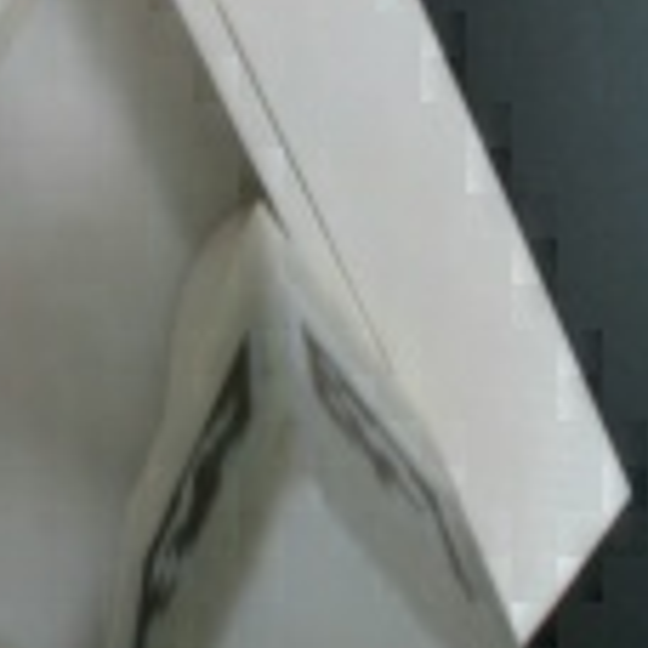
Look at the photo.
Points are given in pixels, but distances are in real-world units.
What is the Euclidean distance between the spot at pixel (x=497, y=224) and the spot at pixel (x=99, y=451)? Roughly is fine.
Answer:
Around 71 mm.
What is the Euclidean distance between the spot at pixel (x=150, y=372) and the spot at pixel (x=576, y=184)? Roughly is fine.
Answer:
Around 76 mm.
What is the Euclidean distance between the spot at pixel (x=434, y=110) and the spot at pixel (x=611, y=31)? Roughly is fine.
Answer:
Around 48 mm.
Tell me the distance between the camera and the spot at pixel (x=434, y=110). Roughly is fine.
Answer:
Around 124 mm.
